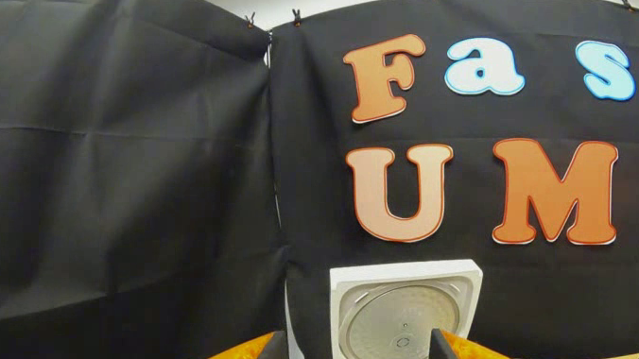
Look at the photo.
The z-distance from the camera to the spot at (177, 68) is 74.9 cm.
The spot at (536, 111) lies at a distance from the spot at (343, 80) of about 60.2 cm.
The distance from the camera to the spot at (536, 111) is 64.1 cm.
